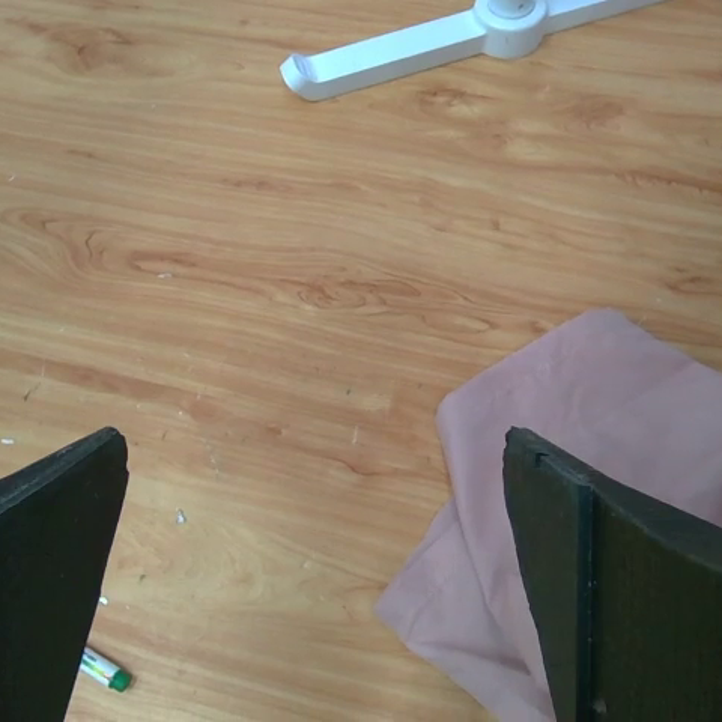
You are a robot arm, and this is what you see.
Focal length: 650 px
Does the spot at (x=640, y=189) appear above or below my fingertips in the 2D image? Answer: Above.
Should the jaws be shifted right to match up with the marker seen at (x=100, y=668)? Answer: Nope.
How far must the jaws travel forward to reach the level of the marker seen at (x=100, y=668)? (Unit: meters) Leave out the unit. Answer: 0.016
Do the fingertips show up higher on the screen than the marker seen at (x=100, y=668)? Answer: Yep.
